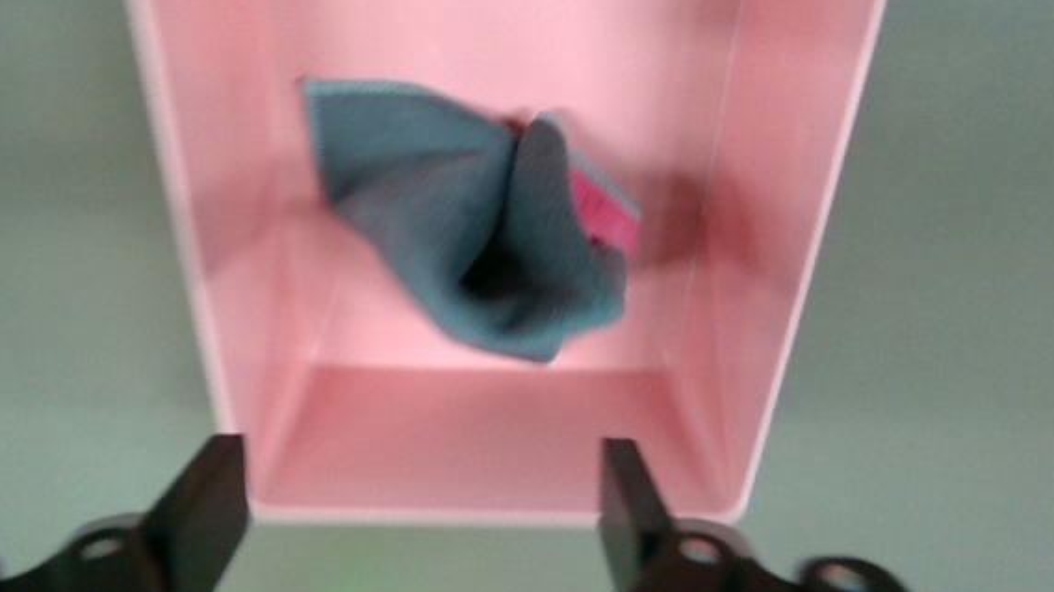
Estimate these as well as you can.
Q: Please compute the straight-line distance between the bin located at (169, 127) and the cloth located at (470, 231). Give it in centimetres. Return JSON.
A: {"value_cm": 13}
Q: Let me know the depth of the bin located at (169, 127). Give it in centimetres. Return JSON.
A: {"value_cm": 25}
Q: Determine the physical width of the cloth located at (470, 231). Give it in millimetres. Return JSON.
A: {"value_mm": 111}
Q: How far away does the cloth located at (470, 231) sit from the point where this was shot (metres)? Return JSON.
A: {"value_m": 0.32}
